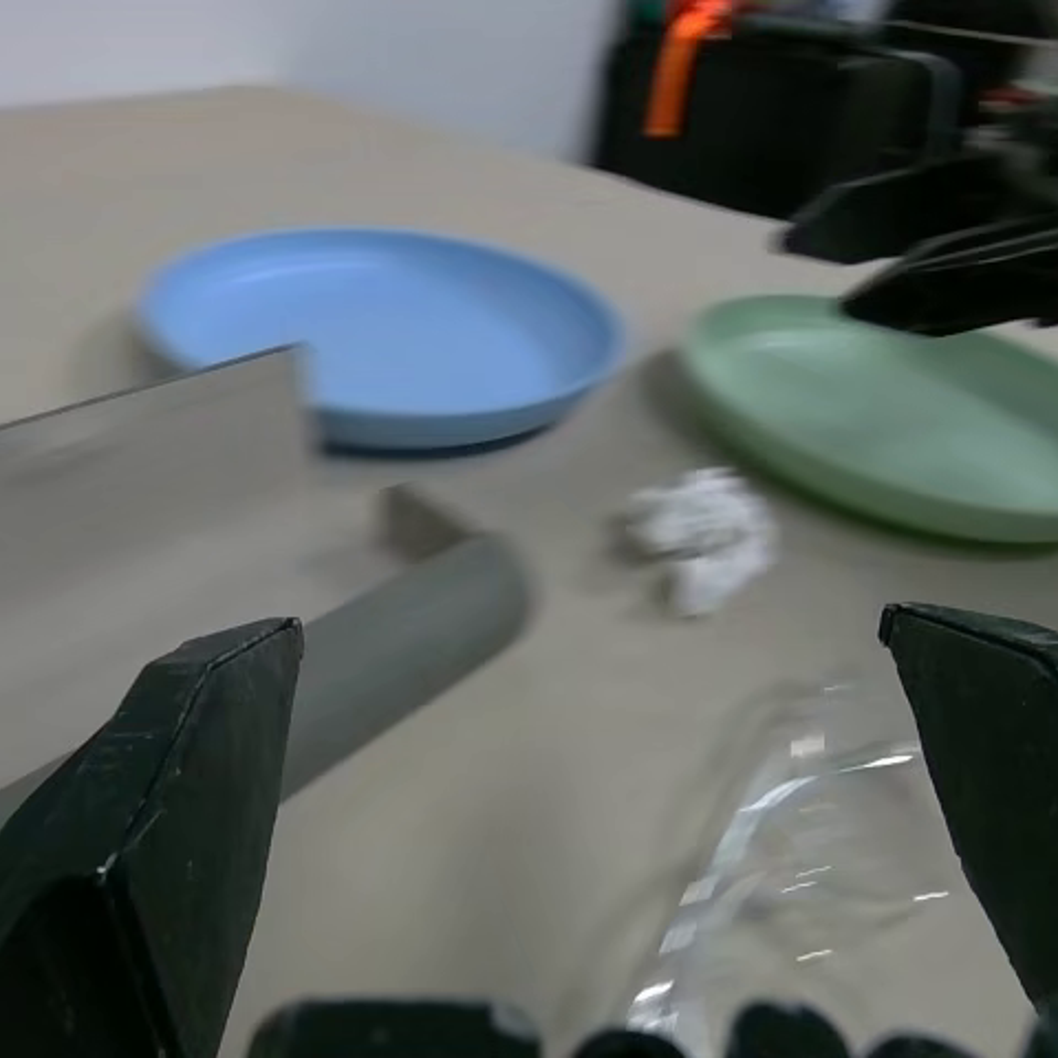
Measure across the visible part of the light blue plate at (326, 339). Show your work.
Real size ≈ 17.8 cm
Edge pixels: (153, 339), (622, 339)
Apparent size = 622 - 153 = 469 px
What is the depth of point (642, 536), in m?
0.266
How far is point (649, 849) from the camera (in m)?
0.192
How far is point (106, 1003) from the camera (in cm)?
6.1
